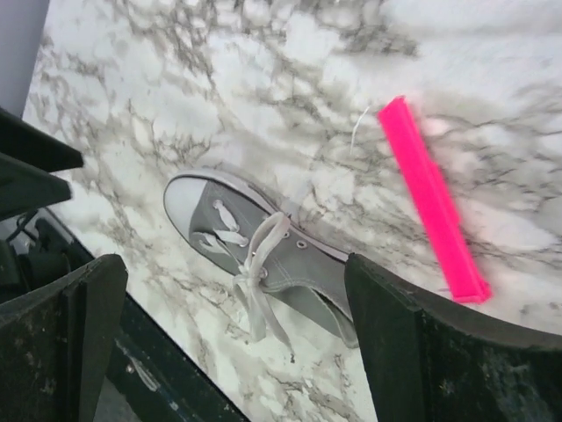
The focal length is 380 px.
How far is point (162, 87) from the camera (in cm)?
44.9
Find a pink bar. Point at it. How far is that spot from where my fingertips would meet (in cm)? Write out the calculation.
Where the fingertips would meet: pixel (233, 262), depth ≈ 14.9 cm
Pink bar: pixel (424, 180), depth ≈ 27.8 cm
Forward = object depth − fingertip depth = 27.8 − 14.9 = 12.9 cm
Right of the fingertips ≈ 13.6 cm
Down from the fingertips ≈ -4.3 cm
Distance = √(forward² + right² + down²) = √(12.9² + 13.6² + (-4.3)²) = 19.2 cm
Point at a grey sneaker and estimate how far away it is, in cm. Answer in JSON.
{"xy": [282, 264], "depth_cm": 30.3}
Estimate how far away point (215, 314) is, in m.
0.418
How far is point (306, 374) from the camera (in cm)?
35.9
